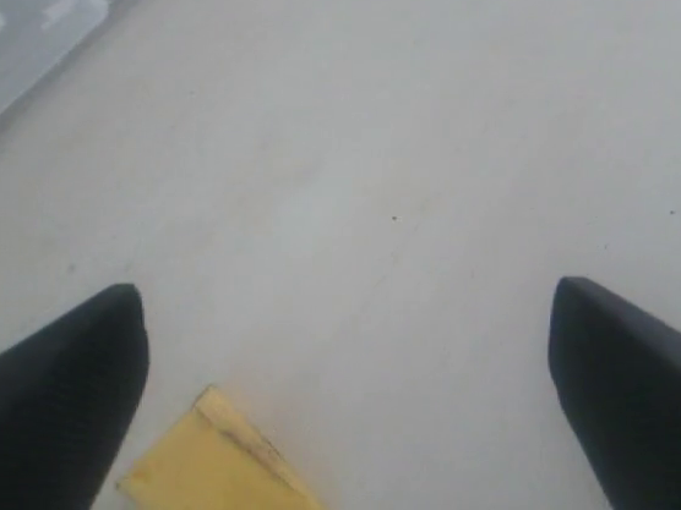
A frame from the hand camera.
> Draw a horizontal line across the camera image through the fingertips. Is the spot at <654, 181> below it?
No.
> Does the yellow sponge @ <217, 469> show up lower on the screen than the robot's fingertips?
Yes.
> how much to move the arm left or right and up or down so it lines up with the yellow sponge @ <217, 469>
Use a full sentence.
In the plane normal to the approach direction, the tool must move to align with the yellow sponge @ <217, 469> by 45 mm left and 84 mm down.
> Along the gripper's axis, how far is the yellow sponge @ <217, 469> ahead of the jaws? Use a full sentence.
For the fingertips to be even with the yellow sponge @ <217, 469>, the arm must advance 53 mm.
